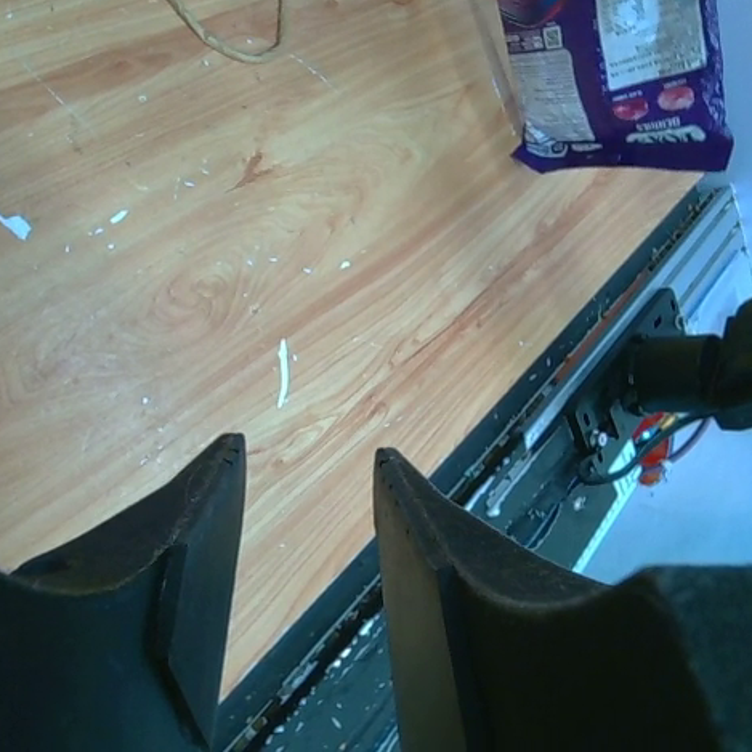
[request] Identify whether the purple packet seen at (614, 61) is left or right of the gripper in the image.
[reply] right
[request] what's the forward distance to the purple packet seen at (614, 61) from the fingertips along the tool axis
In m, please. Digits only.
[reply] 0.291
